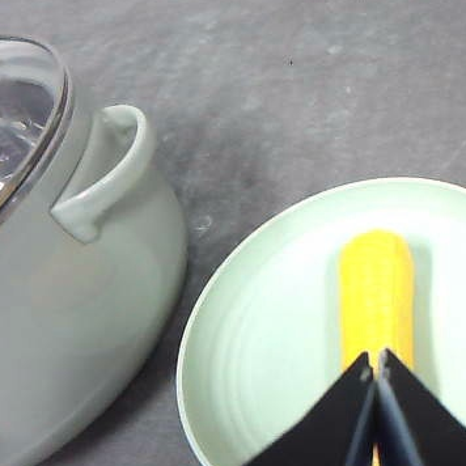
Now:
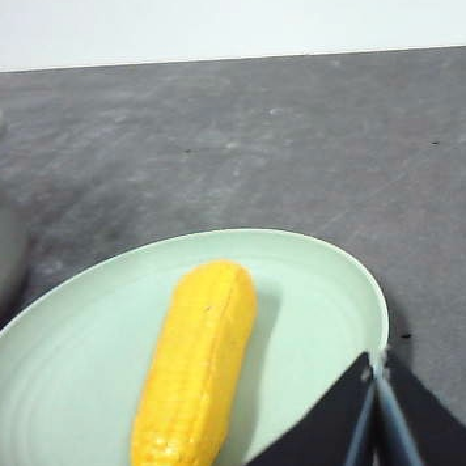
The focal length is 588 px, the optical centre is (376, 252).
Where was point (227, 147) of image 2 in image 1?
[330, 52]
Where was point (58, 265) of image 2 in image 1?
[208, 220]
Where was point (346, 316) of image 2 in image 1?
out of view
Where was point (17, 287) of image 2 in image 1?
[186, 256]
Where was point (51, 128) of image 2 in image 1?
[147, 46]
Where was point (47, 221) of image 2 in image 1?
[182, 168]
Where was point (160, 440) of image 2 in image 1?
hidden
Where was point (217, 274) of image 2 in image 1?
[377, 248]
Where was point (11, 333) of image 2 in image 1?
[200, 314]
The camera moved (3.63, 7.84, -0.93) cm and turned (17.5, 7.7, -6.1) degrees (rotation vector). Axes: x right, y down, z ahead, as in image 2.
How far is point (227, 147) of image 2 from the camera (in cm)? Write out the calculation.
Match in image 1: (330, 52)
Lens distortion: small
With the camera's turn undone = (330, 52) rotated by (-17.5, -7.7, 6.1) degrees = (265, 229)
Disparity in y = 229 - 147 = 82 px
Pixels from centre = 229 - 252 = -23 px
Depth = (focal length * move down - pixels from centre * move ahead) / disparity = (588 * 7.84 - (-23) * (-0.93)) / 82 = (4609.92 - 21.39) / 82 = 4588.53 / 82 = 56.0 cm
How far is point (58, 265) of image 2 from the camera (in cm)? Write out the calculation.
Match in image 1: (208, 220)
Lens distortion: small
With the camera's turn undone = (208, 220) rotated by (-17.5, -7.7, 6.1) degrees = (107, 382)
Disparity in y = 382 - 265 = 117 px
Pixels from centre = 382 - 252 = 130 px
Depth = (focal length * move down - pixels from centre * move ahead) / disparity = (588 * 7.84 - 130 * (-0.93)) / 117 = (4609.92 - (-120.9)) / 117 = 4730.82 / 117 = 40.4 cm
